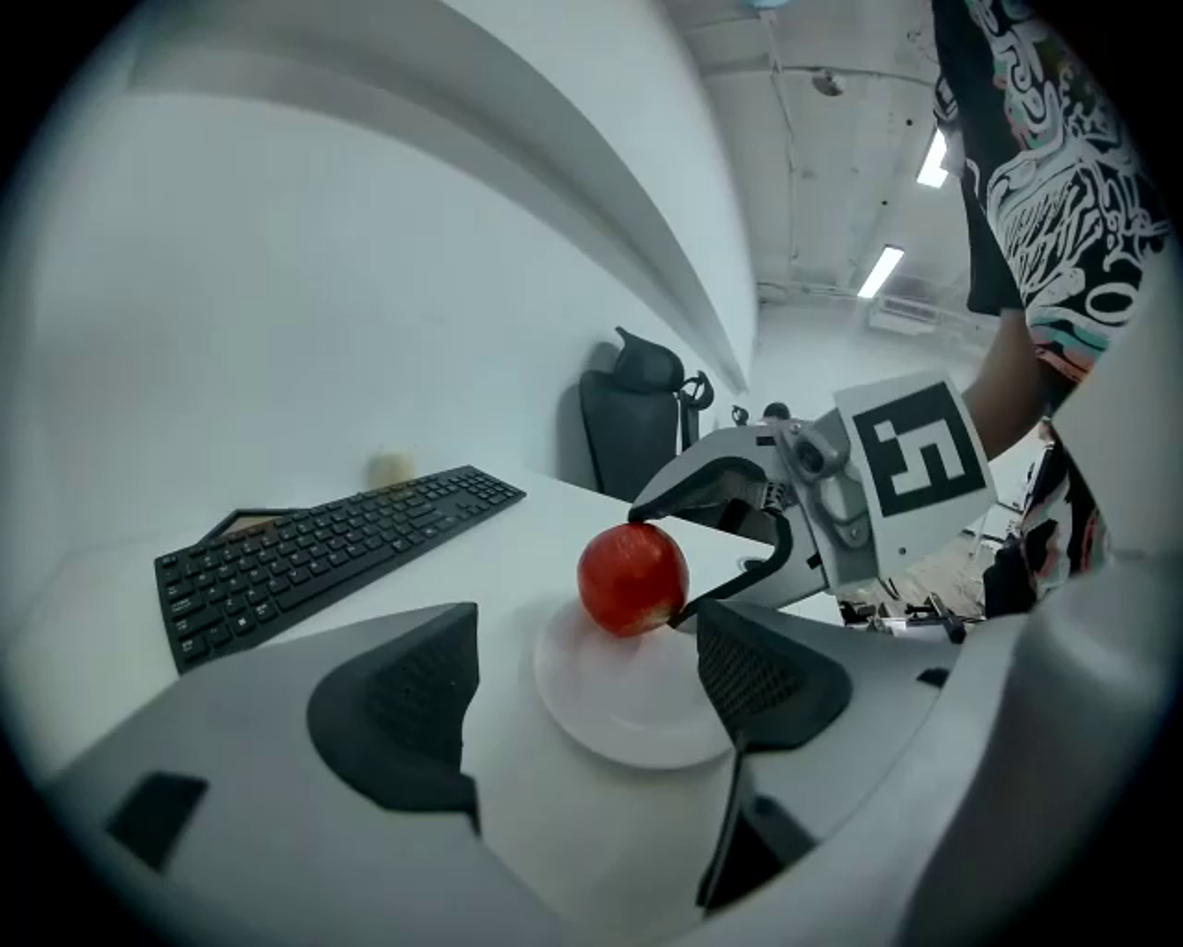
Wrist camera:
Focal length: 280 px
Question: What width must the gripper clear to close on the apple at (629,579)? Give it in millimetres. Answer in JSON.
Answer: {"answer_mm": 71}

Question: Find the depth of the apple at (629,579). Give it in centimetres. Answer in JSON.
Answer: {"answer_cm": 15.8}

